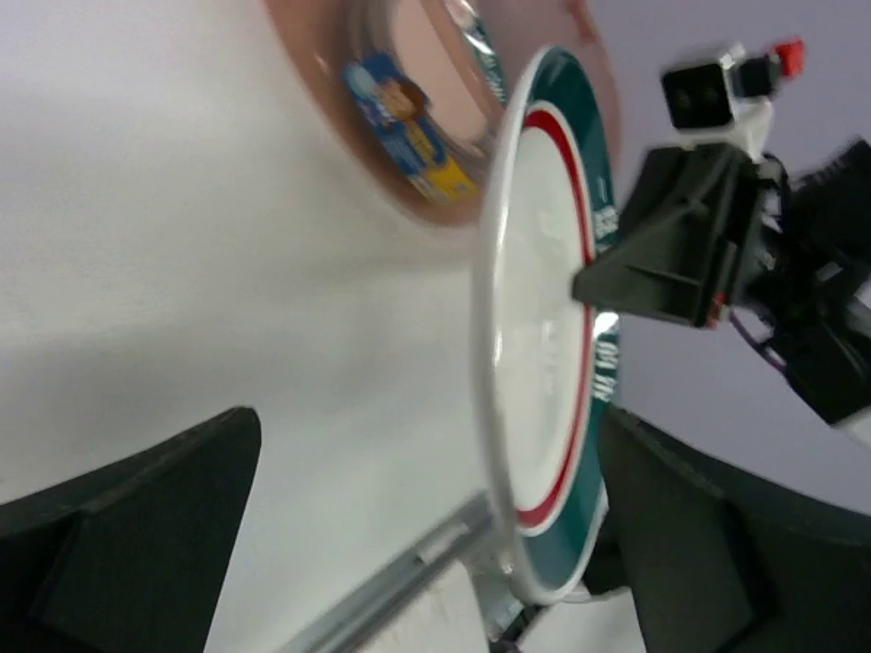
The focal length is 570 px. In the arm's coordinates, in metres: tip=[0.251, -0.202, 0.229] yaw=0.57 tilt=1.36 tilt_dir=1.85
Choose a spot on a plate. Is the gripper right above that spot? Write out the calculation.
Plate: pixel (546, 351)
Spot straight below the gripper: (68, 481)
Error right in the image ≈ 0.109 m
Error up in the image ≈ 0.053 m
Image right, in the arm's axes = (cos(yaw), sin(yaw)) = (cos(0.57), sin(0.57)) = (0.842, 0.540)
Image up, in the arm's axes = (-sin(yaw), cos(yaw)) = (-0.540, 0.842)
Move = error right × image right + error up × image up = 0.109 × (0.842, 0.540) + 0.053 × (-0.540, 0.842) = (0.063, 0.103) m
New position = tip + move = (0.251, -0.202) + (0.063, 0.103) = (0.314, -0.099) m
Length of the move = √(0.063² + 0.103²) = 0.121 m
Lined up (within 0.02 m)? 0.121 ≥ 0.02, so no
